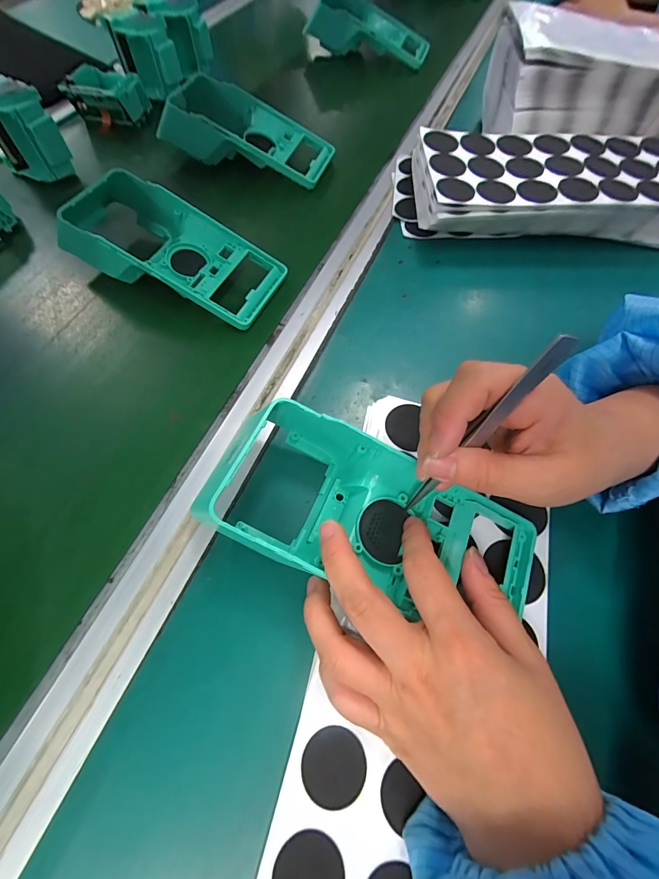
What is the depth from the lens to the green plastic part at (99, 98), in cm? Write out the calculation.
Edges: (58, 86), (151, 106)
Real size parallel to the image plane ≈ 11.7 cm
Size in pixels = √((151 - 58)² + (106 - 86)²) = 95 px
Focal length ≈ 360 px
Distance = focal length · real size / size in pixels = 360 · 11.7 / 95 = 44.3 cm
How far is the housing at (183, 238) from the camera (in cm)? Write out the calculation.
Edges: (73, 197), (262, 310)
Real size parallel to the image plane ≈ 18.9 cm
Size in pixels = √((262 - 73)² + (310 - 197)²) = 220 px
Distance = focal length · real size / size in pixels = 360 · 18.9 / 220 = 30.9 cm
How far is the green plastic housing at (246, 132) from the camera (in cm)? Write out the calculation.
Edges: (169, 96), (319, 180)
Real size parallel to the image plane ≈ 19.4 cm
Size in pixels = √((319 - 169)² + (180 - 96)²) = 172 px
Distance = focal length · real size / size in pixels = 360 · 19.4 / 172 = 40.6 cm
